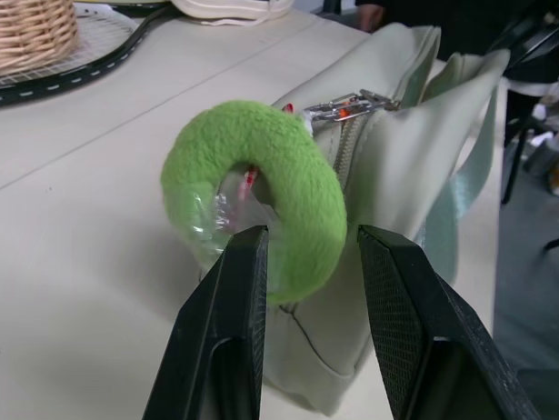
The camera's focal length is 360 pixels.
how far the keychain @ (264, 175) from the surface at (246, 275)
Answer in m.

0.040 meters

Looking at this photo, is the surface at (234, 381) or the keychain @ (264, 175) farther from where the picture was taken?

The keychain @ (264, 175)

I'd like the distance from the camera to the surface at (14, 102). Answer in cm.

34.5 centimeters

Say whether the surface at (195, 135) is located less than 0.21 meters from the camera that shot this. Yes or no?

Yes

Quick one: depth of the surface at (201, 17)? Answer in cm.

57.7 centimeters

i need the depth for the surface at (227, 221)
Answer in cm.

10.6 centimeters

